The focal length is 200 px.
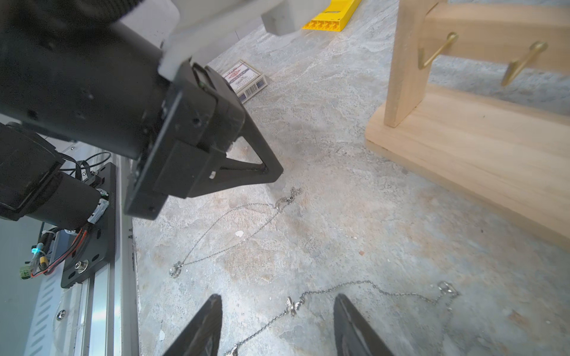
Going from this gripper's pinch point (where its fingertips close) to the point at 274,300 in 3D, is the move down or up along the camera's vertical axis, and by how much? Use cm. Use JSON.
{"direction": "down", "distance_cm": 3.7}

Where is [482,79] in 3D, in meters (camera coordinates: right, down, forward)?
(0.205, -0.101, 0.199)

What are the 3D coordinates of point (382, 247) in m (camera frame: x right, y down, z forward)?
(0.086, 0.044, 0.161)

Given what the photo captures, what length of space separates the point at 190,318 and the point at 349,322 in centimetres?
16.8

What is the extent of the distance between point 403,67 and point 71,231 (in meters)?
0.440

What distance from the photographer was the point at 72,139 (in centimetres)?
9.8

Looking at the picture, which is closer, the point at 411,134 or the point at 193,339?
the point at 193,339

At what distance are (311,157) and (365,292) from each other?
0.453 feet

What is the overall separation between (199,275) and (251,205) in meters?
0.085

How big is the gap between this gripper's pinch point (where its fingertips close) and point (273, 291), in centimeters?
8.3

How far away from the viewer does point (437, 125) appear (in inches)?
6.97

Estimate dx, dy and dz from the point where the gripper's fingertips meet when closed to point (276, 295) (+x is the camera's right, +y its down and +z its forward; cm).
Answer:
(0.0, 3.4, 7.5)

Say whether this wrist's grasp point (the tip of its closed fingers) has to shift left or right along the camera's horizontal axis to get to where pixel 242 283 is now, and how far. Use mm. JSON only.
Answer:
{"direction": "left", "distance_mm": 31}

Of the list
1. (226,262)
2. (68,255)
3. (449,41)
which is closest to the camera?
(449,41)

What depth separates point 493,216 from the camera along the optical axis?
0.142 meters

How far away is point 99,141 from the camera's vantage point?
0.103m

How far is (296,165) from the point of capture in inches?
9.26

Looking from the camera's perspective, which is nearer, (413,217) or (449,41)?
(449,41)

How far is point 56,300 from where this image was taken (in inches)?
10.09

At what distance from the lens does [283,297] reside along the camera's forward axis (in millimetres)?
167

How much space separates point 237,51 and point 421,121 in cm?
41.8

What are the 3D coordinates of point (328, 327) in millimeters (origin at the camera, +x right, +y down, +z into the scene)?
(38, 95, 146)

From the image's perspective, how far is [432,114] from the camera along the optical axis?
0.184 m

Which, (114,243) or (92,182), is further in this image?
(92,182)

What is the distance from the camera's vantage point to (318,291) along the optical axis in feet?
0.525

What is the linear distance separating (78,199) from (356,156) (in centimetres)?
36.7

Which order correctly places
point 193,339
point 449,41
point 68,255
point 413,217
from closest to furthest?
point 193,339
point 449,41
point 413,217
point 68,255
